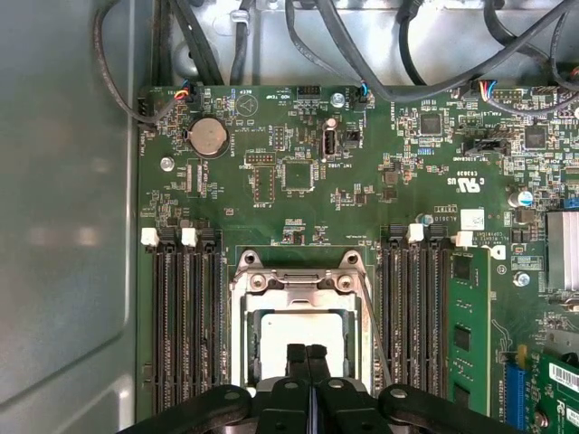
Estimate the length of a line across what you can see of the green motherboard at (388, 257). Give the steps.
Real span ≈ 22.5 cm
Edge pixels: (137, 253), (547, 261)
Span in the image = sqrt((547 - 137)^2 + (261 - 253)^2) = 410 px
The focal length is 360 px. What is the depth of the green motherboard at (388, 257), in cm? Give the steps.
Distance = focal length * real span / span in the image = 360 * 22.5 / 410 = 19.8 cm
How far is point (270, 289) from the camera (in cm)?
19.0
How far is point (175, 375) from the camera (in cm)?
19.3
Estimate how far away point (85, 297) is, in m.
0.152
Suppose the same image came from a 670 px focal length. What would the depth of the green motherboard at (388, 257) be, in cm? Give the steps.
Distance = focal length * real span / span in the image = 670 * 22.5 / 410 = 36.8 cm
